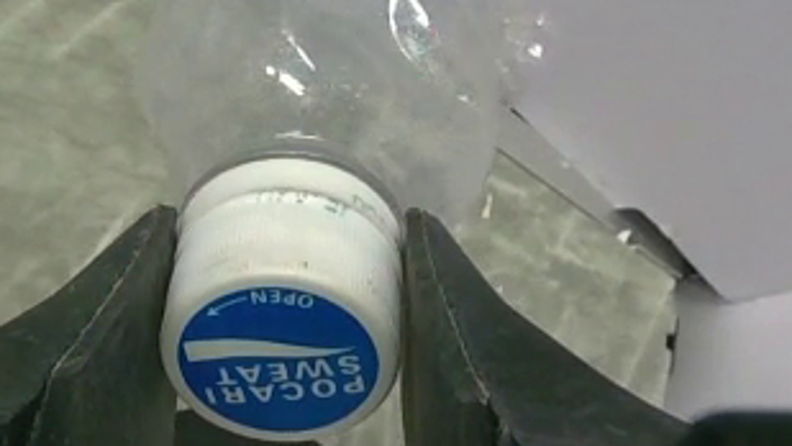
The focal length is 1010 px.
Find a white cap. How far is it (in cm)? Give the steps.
Location: (283, 301)
Edges: (278, 439), (284, 160)
Size in the image = √((284 − 278)² + (439 − 160)²) = 279 px
Real size ≈ 3.7 cm
Depth = focal length × real size / size in the image = 1010 × 3.7 / 279 = 13.4 cm
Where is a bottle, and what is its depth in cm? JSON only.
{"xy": [321, 75], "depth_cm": 16.5}
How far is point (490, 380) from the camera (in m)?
0.09
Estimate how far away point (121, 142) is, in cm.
32.3
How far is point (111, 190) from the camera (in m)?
0.32
